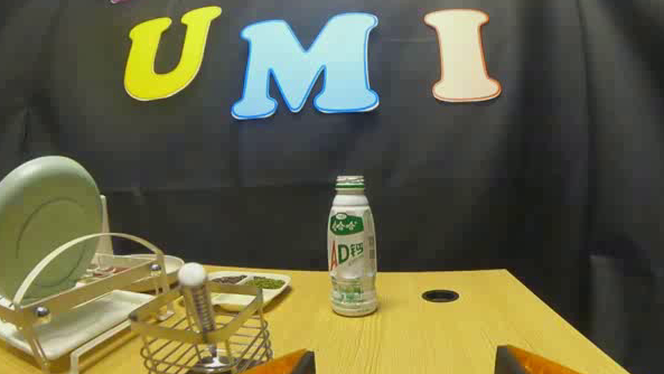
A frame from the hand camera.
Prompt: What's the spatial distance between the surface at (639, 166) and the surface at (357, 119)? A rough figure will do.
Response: about 62 centimeters

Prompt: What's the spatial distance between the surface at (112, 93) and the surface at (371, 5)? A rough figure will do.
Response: about 76 centimeters

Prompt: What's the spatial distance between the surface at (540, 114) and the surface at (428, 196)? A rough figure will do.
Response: about 35 centimeters

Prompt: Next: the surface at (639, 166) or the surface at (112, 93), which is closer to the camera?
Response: the surface at (639, 166)

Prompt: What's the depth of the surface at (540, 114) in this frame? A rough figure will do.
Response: about 73 centimeters

